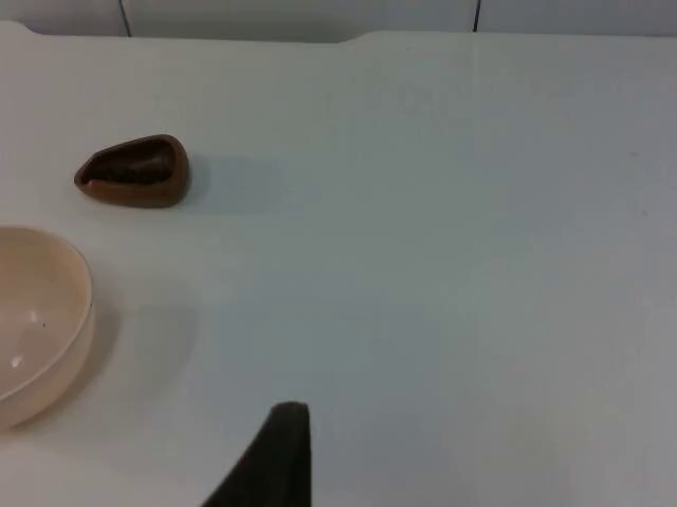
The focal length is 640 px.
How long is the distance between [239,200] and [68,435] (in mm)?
234

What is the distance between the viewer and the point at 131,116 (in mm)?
634

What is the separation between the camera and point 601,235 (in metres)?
0.52

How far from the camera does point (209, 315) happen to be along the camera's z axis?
0.47 meters

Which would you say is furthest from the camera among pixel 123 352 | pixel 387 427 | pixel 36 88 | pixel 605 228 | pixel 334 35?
pixel 334 35

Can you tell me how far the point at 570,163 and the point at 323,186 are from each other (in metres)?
0.22

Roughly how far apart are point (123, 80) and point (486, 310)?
45.0 centimetres

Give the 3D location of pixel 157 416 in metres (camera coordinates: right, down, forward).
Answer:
(-0.117, 0.095, 0.422)

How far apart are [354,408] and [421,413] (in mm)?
43

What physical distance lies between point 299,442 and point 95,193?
1.610 ft

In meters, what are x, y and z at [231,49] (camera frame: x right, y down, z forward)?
(-0.116, -0.245, 0.711)

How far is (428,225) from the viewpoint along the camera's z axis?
527mm

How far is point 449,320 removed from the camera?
46.4 centimetres

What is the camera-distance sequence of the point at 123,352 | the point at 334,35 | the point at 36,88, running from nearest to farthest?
the point at 123,352, the point at 36,88, the point at 334,35

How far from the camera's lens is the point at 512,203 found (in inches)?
21.33

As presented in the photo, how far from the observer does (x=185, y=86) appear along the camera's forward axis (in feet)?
2.19

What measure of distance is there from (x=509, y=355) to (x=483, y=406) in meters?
0.04

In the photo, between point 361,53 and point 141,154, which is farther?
point 361,53

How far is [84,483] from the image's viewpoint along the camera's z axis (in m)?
0.39

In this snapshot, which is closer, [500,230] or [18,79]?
[500,230]

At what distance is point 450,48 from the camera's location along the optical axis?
699 millimetres

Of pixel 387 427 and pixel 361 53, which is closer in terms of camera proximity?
pixel 387 427

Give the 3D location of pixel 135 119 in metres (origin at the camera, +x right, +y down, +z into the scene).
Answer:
(-0.196, -0.148, 0.631)
